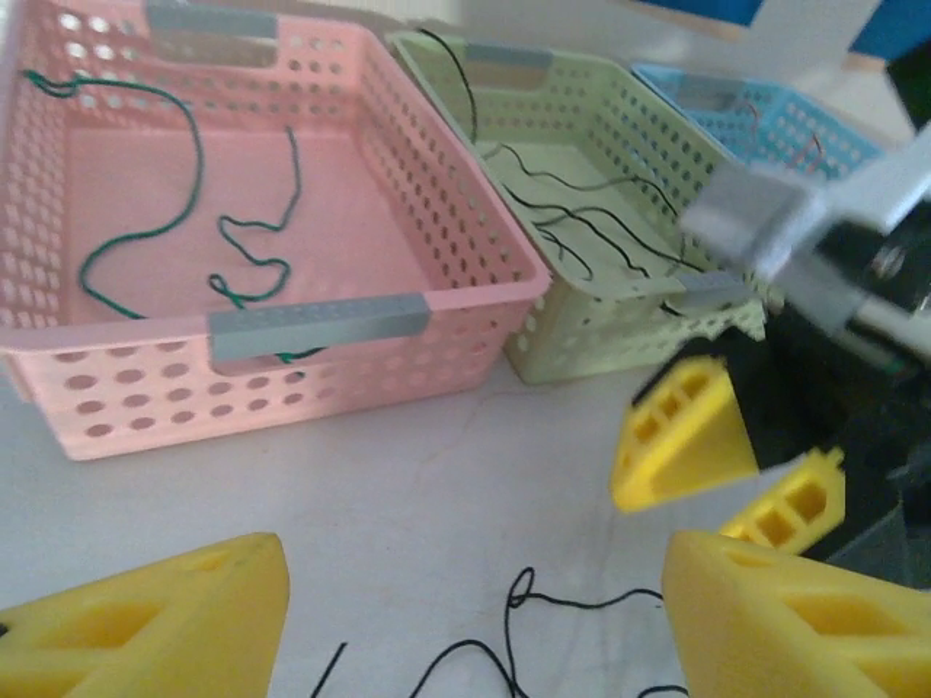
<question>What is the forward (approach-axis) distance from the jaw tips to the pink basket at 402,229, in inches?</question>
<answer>~12.2in.</answer>
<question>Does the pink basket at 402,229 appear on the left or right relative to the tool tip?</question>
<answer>Left.</answer>
